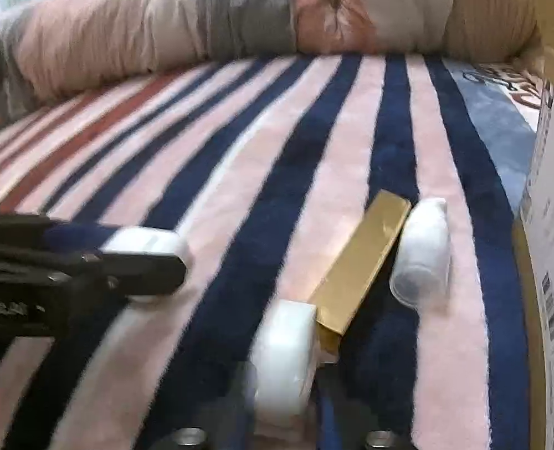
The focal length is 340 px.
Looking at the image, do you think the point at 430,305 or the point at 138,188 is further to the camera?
the point at 138,188

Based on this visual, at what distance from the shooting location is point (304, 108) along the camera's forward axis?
31.7 centimetres

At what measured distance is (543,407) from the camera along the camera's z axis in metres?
0.08

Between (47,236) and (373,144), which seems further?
(373,144)

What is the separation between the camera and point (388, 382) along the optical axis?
111mm

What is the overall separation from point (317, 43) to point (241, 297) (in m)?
0.48

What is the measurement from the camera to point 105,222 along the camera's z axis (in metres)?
0.21

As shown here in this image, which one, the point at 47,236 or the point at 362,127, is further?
the point at 362,127

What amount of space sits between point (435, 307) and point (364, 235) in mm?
46

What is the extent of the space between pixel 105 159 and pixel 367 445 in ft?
1.05

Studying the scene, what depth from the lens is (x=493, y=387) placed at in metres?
0.10

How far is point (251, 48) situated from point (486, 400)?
22.40 inches

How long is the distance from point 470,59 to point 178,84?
475mm

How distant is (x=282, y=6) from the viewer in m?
0.45

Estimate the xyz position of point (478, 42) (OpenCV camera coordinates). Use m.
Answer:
(0.319, -0.316, 0.430)

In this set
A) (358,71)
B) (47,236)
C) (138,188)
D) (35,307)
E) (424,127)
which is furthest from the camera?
(358,71)

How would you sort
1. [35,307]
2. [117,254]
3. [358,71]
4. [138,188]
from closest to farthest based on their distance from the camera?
[35,307]
[117,254]
[138,188]
[358,71]

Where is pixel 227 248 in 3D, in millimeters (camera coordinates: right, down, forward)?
(-26, 12, 177)

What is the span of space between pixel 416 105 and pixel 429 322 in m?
0.26

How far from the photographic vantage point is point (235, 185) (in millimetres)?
221

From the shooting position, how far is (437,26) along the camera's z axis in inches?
16.73

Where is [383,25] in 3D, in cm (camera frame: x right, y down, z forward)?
(15.7, -31.1, 43.9)

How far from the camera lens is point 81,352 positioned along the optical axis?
0.443 ft
